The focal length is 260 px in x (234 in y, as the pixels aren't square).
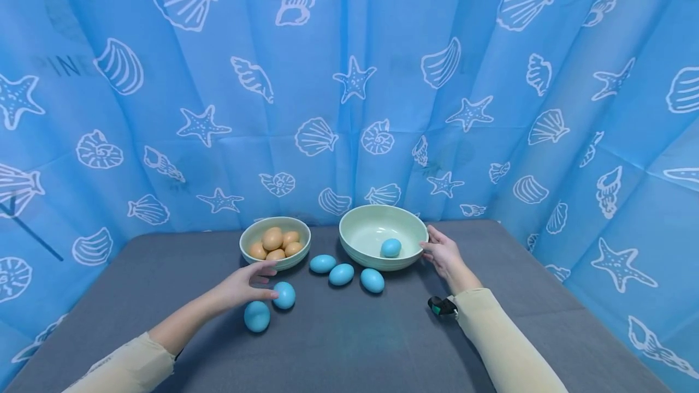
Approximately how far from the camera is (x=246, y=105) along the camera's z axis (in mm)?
518

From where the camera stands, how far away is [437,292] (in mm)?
550

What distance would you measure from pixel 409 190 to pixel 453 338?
0.388 m

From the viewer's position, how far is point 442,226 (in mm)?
742

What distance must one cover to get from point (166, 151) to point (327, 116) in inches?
14.20

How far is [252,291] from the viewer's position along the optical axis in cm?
40.7

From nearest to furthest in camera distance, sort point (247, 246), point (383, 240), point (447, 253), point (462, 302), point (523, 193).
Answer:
point (462, 302)
point (447, 253)
point (247, 246)
point (383, 240)
point (523, 193)

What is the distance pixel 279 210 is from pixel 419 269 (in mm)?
388

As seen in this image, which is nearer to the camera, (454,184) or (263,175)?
(263,175)

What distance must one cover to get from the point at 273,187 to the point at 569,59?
0.706 metres

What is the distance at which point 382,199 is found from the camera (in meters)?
0.681

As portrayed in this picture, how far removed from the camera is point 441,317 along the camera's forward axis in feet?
1.641

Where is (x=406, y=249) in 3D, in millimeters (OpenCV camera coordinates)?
(150, 147, 633)

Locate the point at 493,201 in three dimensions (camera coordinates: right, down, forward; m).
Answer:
(0.455, 0.022, 0.795)

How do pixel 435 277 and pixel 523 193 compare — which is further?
pixel 523 193

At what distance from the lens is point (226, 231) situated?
0.715 m

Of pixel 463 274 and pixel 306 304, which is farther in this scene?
pixel 306 304

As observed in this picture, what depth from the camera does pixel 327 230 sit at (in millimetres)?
709

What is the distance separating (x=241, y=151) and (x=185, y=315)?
0.370 meters

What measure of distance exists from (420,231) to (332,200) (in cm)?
23.5

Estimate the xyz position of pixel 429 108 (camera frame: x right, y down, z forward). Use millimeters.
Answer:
(177, -201, 542)

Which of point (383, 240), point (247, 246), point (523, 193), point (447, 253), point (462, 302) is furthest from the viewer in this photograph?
point (523, 193)

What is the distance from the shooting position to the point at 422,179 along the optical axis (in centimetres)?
68.9
